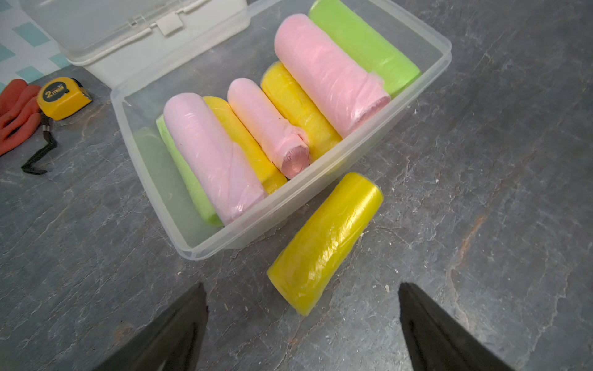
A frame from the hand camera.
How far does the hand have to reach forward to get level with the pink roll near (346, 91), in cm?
13.9 cm

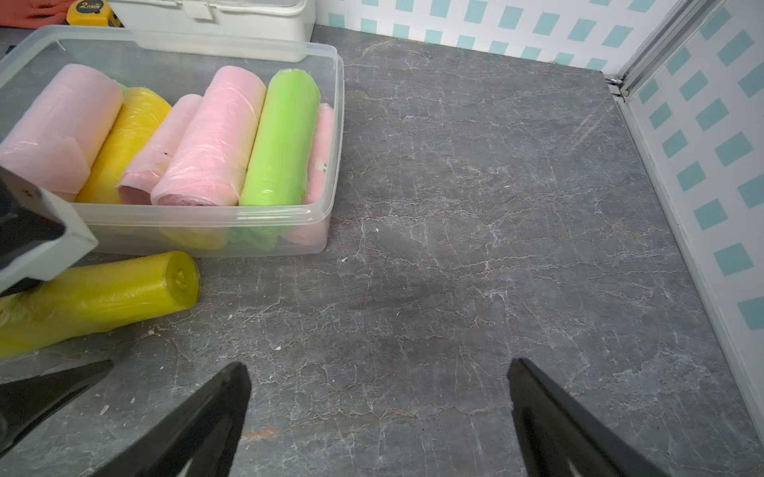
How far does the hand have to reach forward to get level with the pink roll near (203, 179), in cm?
12.9 cm

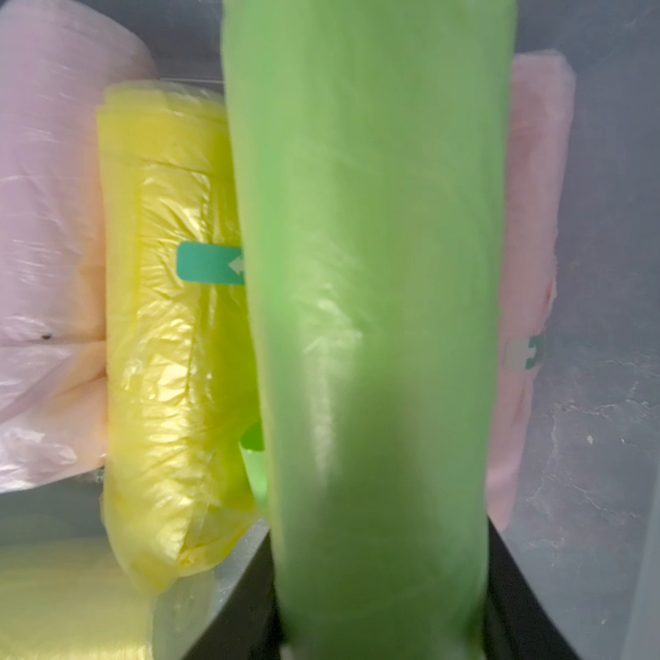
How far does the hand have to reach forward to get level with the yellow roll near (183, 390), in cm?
2.6 cm

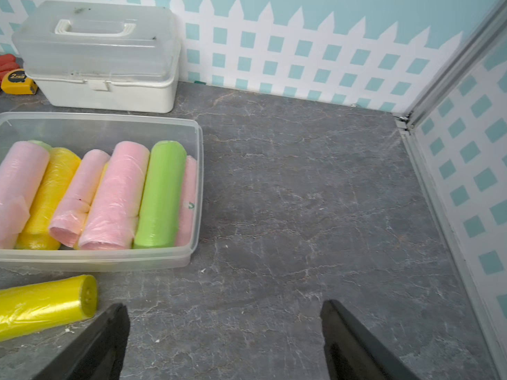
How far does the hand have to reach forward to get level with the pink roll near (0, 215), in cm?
16.0 cm

